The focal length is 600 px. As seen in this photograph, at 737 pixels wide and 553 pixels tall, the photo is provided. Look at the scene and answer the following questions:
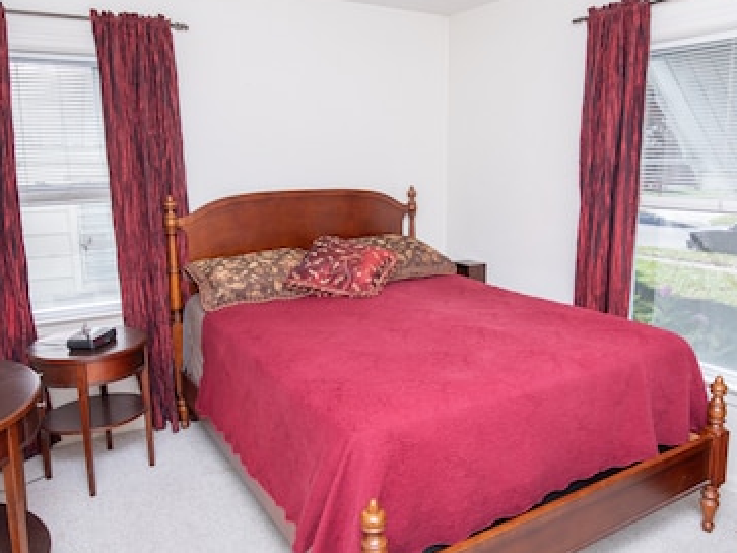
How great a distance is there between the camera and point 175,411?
3643 millimetres

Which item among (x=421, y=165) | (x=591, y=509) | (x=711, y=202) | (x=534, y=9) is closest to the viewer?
(x=591, y=509)

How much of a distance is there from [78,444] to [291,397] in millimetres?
2025

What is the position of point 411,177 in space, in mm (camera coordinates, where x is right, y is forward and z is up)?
(337, 4551, 758)

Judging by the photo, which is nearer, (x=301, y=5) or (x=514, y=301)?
(x=514, y=301)

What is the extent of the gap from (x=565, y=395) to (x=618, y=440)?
1.08ft

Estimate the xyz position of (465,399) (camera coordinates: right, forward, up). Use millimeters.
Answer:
(323, 1953, -398)

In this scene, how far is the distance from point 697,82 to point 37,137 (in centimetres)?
351

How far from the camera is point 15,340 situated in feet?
10.7

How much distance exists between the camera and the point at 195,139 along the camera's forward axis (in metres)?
3.70

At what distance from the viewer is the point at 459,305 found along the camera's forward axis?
3.10 meters

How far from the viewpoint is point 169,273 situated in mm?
3572

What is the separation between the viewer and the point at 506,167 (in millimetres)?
4069

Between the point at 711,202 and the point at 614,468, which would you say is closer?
the point at 614,468

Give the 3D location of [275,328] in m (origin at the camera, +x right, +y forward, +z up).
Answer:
(-0.42, 2.82, -0.24)

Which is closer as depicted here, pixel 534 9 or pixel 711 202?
pixel 711 202

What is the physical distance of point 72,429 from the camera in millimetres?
3037

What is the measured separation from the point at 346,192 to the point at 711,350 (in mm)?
2441

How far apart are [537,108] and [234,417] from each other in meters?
2.61

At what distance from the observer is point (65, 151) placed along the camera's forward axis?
3.45 metres

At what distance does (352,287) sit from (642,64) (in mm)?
1937

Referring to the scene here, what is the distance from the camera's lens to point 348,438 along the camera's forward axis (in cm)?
180

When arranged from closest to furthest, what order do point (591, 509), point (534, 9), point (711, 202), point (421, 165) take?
point (591, 509)
point (711, 202)
point (534, 9)
point (421, 165)
